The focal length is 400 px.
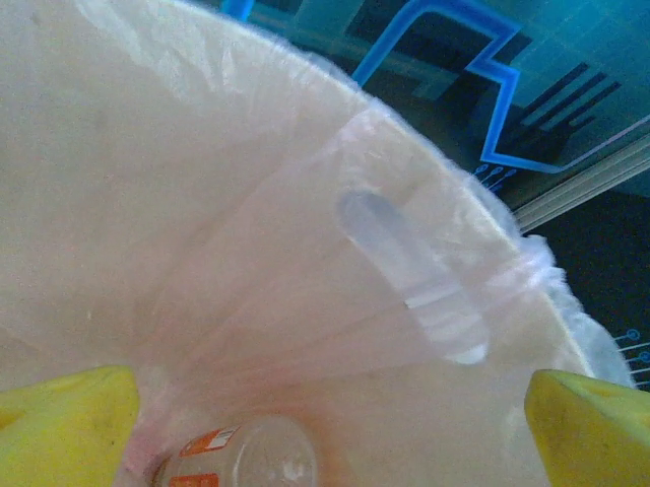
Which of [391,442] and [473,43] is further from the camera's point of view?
[473,43]

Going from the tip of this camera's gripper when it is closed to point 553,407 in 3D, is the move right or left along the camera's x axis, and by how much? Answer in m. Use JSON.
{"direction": "right", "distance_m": 0.047}

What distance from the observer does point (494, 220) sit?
0.14 meters

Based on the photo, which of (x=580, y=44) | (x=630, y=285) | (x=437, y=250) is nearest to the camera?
(x=437, y=250)

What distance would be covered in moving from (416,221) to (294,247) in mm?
60

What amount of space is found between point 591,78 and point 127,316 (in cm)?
49.8

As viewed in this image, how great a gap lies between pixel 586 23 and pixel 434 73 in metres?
0.14

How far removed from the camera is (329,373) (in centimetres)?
21.1

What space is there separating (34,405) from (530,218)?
2.677ft

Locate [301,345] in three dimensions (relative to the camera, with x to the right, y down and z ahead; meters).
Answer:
(-0.013, 0.056, 0.215)

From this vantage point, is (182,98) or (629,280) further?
(629,280)

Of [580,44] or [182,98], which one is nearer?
[182,98]

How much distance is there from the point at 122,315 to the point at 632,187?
29.47 inches

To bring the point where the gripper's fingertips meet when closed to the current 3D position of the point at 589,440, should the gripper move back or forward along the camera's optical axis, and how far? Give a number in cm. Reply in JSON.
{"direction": "back", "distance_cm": 2.1}

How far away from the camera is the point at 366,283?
17.4 centimetres

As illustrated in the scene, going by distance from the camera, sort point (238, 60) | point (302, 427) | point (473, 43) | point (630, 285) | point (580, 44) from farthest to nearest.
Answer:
point (630, 285) → point (580, 44) → point (473, 43) → point (302, 427) → point (238, 60)

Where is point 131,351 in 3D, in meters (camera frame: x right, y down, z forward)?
(-0.129, 0.073, 0.262)

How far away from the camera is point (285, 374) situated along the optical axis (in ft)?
0.76

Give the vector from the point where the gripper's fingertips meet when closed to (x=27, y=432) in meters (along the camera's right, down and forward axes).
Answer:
(-0.049, -0.004, -0.030)

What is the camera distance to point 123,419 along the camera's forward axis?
0.291 feet

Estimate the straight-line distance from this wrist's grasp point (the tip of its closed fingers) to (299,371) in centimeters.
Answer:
13.9

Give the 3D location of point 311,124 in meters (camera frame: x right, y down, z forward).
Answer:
(-0.005, -0.040, 0.134)

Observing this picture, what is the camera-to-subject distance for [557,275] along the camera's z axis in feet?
0.45

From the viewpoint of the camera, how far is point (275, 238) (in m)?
0.18

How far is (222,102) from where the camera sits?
127 millimetres

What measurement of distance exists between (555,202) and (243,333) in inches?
26.68

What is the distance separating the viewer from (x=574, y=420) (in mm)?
76
